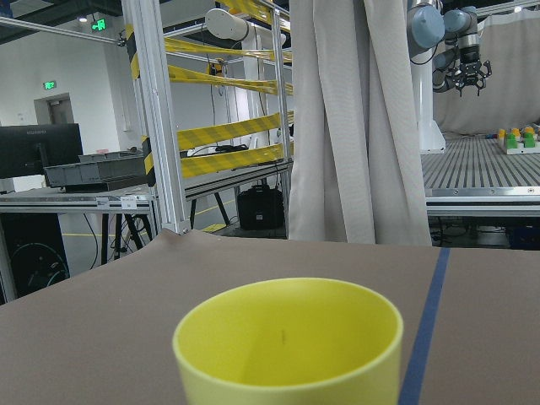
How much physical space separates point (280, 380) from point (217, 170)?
5.565ft

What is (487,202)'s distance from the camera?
97.3 cm

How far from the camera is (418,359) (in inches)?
9.95

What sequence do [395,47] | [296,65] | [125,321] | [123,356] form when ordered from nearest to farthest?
1. [123,356]
2. [125,321]
3. [395,47]
4. [296,65]

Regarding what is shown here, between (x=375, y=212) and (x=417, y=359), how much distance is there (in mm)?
776

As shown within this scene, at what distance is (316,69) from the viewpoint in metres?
1.020

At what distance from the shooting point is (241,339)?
0.537 feet

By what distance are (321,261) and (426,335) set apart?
18.5cm

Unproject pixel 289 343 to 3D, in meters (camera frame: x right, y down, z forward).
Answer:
(0.009, 0.061, 0.172)

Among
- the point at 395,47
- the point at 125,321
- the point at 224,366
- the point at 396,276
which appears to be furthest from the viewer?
the point at 395,47

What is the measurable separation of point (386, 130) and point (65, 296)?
2.614 feet

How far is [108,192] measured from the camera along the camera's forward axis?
5.333 ft

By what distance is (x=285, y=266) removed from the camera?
1.472 feet

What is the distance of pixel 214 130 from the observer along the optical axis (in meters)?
1.821

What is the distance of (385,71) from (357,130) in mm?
152

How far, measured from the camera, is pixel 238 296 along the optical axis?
0.536ft

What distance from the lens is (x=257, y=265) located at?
0.461 m

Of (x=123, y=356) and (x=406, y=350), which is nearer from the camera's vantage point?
(x=406, y=350)

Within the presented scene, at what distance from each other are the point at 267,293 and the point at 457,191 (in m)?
0.969

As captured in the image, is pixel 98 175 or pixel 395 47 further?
pixel 98 175

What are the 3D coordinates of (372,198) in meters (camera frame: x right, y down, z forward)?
(0.260, -0.015, 1.001)

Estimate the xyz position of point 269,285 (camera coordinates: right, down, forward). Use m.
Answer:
(0.000, 0.035, 0.169)

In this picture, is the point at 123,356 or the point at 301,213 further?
the point at 301,213
